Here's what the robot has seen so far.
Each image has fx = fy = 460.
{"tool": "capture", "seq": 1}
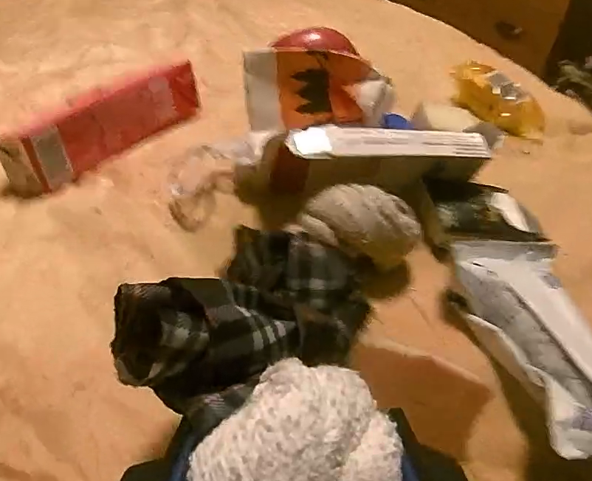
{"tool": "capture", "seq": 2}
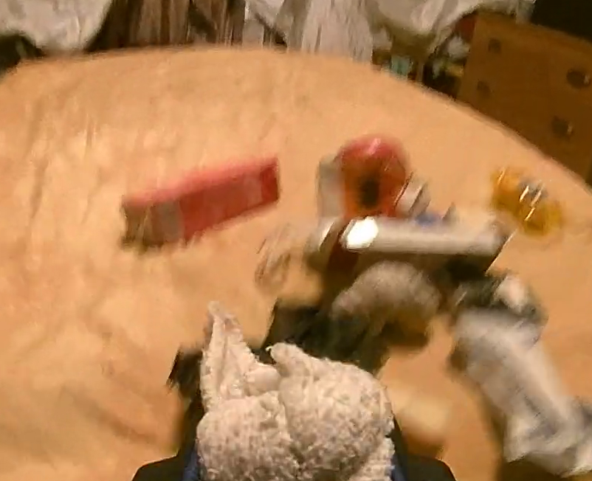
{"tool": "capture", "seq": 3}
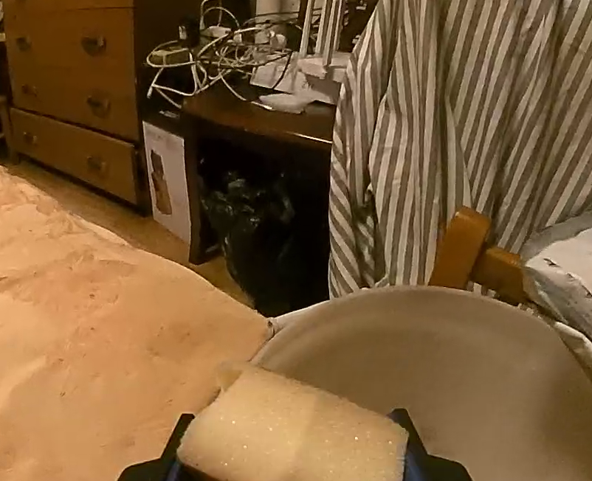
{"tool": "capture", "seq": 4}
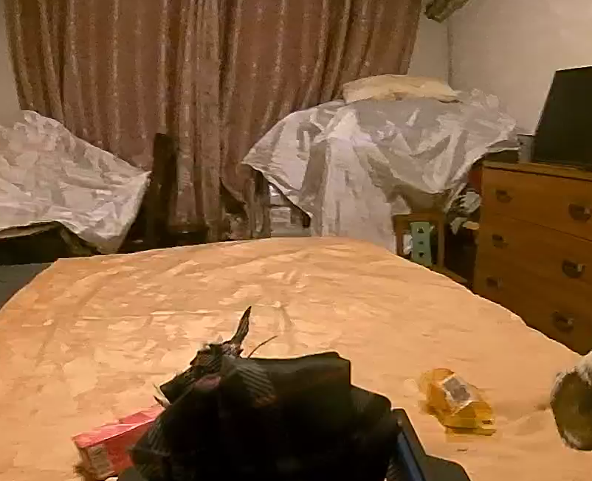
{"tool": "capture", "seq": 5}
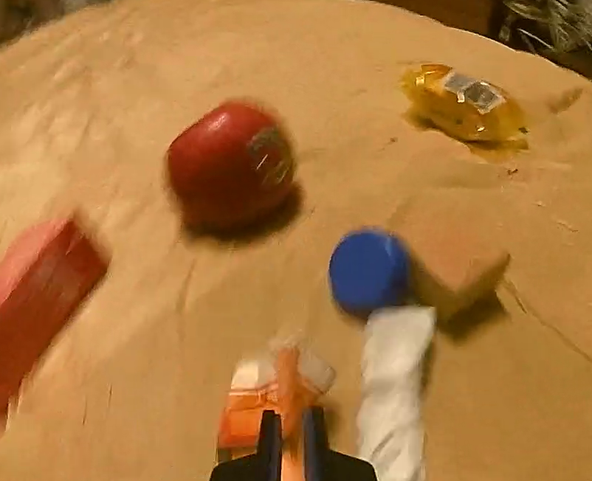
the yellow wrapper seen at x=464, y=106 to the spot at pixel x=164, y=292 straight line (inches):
9.7
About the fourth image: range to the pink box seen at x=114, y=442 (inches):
14.3
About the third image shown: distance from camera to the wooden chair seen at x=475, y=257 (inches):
13.9
